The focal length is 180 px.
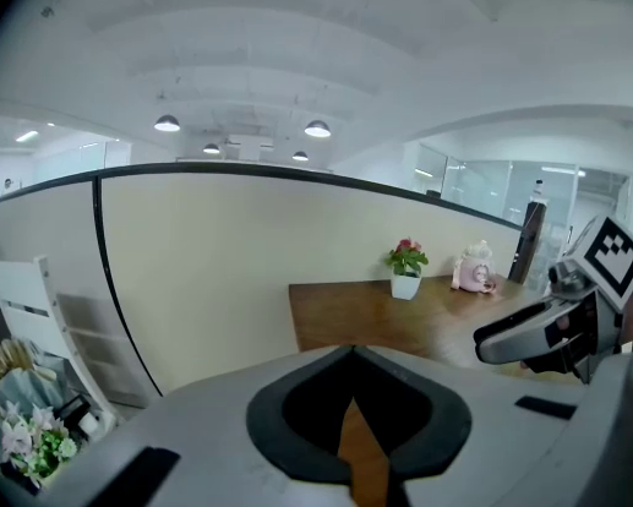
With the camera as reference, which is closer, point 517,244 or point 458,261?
point 458,261

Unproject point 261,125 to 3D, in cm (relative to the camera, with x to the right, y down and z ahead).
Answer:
(-163.4, -353.6, 457.4)

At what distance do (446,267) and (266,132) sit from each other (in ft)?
19.201

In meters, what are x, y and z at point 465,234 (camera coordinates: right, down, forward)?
(0.578, -0.079, 0.576)

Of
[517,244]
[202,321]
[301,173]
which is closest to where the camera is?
[301,173]

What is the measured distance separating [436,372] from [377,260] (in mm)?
470

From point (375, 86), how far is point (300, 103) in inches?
68.86

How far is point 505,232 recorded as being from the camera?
65.3 cm

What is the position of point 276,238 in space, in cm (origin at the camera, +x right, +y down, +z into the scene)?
(-9.4, -3.6, 43.2)

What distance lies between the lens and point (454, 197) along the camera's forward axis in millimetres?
3323

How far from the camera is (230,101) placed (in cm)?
354.9

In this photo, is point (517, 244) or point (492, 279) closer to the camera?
point (492, 279)

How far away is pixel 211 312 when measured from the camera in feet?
1.471

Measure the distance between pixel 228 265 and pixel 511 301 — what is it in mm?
868

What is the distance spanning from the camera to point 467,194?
3.043 metres

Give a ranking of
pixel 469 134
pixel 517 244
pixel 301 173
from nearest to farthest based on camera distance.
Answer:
1. pixel 301 173
2. pixel 517 244
3. pixel 469 134

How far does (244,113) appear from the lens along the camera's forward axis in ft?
13.302

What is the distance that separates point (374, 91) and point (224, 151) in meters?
4.268

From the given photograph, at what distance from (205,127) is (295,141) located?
267.5 cm

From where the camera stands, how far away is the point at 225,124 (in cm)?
445.2

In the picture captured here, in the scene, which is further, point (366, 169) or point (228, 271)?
point (366, 169)

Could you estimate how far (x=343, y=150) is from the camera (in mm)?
4401

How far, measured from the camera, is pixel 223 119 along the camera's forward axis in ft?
13.962
